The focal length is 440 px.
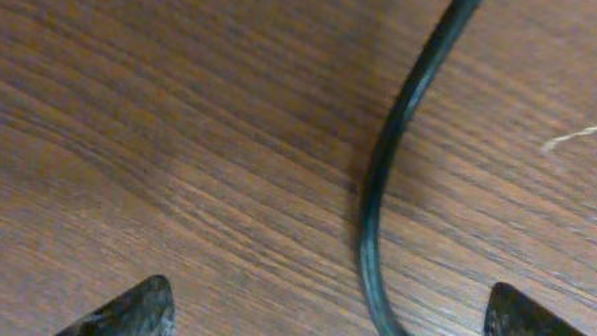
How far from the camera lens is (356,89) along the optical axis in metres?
0.116

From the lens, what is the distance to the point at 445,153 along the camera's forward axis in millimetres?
116

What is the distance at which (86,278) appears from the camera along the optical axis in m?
0.127

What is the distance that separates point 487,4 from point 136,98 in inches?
3.86

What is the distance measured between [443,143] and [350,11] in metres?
0.043

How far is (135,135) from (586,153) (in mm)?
124

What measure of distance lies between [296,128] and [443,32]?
0.047 metres

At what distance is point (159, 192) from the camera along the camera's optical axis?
0.405ft

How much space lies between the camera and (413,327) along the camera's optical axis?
121 millimetres

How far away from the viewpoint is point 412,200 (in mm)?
118

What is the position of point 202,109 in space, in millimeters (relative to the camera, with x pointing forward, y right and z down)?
(120, -26, -16)

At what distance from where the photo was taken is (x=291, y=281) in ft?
0.403

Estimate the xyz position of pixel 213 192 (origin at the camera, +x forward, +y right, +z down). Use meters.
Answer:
(0.122, -0.023, 0.007)

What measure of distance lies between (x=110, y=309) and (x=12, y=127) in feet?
0.240

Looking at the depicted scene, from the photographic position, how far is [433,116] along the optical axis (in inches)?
4.54

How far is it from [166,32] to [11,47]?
4.2 centimetres

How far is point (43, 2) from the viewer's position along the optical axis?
0.121 metres

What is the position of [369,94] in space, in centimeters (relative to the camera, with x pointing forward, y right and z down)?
(11.6, 1.9, -2.0)
